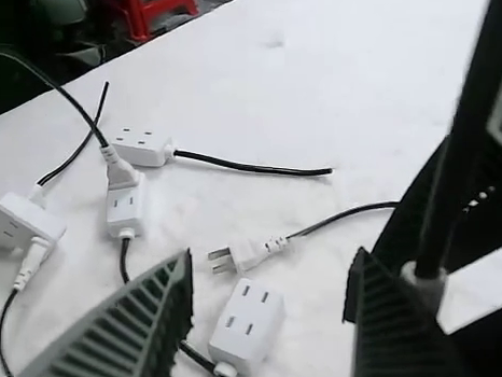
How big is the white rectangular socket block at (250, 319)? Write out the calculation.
True size ≈ 4.7 cm
Edge pixels: (229, 363), (267, 288)
Size in pixels = √((267 - 229)² + (363 - 288)²) = 84 px
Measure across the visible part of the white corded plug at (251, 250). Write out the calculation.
True size ≈ 5.0 cm
Edge pixels: (212, 269), (280, 237)
Size in pixels = √((280 - 212)² + (269 - 237)²) = 75 px
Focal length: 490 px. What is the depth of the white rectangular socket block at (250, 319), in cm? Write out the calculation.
Depth = focal length · true size / size in pixels = 490 · 4.7 / 84 = 27.4 cm
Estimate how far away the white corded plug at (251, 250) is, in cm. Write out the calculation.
Depth = focal length · true size / size in pixels = 490 · 5.0 / 75 = 32.7 cm
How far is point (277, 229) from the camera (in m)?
0.340
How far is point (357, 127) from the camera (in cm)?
40.2
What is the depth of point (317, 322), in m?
0.286
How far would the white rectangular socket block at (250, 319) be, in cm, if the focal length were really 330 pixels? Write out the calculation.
Depth = focal length · true size / size in pixels = 330 · 4.7 / 84 = 18.5 cm
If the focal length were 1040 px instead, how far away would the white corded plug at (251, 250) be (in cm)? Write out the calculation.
Depth = focal length · true size / size in pixels = 1040 · 5.0 / 75 = 69.3 cm
